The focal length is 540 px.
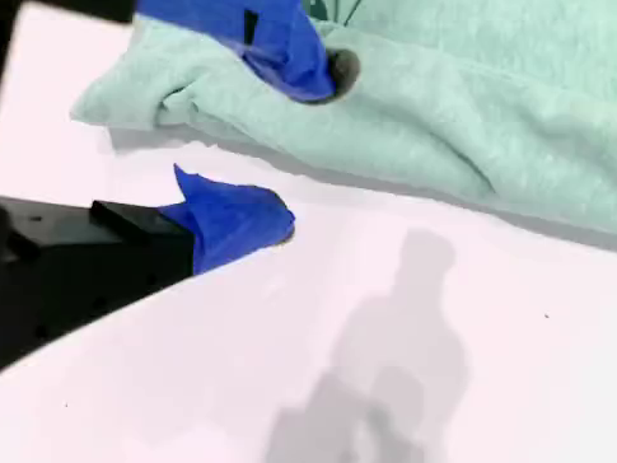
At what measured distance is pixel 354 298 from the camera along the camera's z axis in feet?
0.579

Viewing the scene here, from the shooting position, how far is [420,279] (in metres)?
0.165

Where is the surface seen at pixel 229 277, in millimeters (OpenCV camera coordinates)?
(-30, 20, 213)

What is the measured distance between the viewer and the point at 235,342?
7.86 inches

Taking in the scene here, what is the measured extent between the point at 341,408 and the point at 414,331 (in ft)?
0.113

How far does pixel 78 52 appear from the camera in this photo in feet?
0.993

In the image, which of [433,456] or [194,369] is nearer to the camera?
[433,456]

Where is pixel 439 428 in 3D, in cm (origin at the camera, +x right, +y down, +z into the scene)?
(3.5, 5.8, 14.6)

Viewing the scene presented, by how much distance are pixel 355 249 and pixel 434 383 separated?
0.180ft

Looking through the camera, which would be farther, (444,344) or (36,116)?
(36,116)

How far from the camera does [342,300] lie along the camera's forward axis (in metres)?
0.178

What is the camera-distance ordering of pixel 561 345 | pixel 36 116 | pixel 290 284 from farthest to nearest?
1. pixel 36 116
2. pixel 290 284
3. pixel 561 345

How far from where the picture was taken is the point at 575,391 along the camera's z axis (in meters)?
0.130

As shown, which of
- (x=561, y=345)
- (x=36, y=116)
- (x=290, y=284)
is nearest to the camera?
(x=561, y=345)

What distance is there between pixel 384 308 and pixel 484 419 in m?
0.044

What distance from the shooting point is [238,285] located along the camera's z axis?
0.209 meters

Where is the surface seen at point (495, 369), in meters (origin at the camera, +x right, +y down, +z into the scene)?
(0.049, 0.040, 0.143)

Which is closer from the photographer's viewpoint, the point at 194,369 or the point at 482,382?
the point at 482,382

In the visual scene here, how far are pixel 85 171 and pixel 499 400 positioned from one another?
22.3cm

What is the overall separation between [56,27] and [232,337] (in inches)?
9.23

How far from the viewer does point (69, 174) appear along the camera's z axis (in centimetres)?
27.9

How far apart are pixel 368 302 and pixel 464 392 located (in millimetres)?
42

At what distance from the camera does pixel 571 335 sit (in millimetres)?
135
